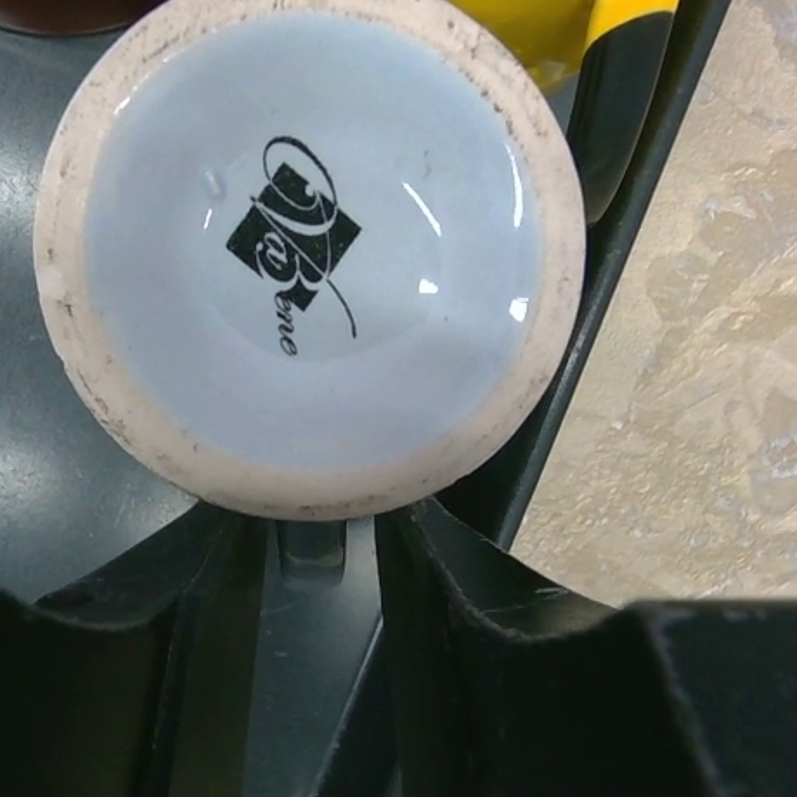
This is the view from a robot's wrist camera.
gripper stays still: does the handle at pixel (x=633, y=9) need to go right to line up with it? Format: JSON
=> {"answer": false}
If the robot picked up the white ceramic mug at pixel (x=309, y=233), which horizontal direction would it need to carry it to reach the handle at pixel (x=633, y=9)? Format: JSON
=> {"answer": "right"}
Up or down: where is the white ceramic mug at pixel (x=309, y=233) in the image relative to the handle at pixel (x=633, y=9)? Format: JSON
=> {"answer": "down"}
